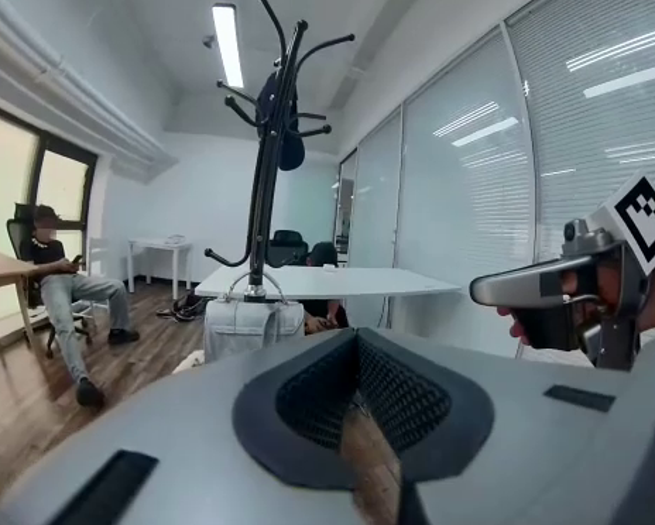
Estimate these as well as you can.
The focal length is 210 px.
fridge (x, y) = not found
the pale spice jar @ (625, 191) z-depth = not found
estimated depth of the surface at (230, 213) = 3.30 m
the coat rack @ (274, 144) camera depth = 0.45 m
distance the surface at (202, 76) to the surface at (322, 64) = 1.97 m
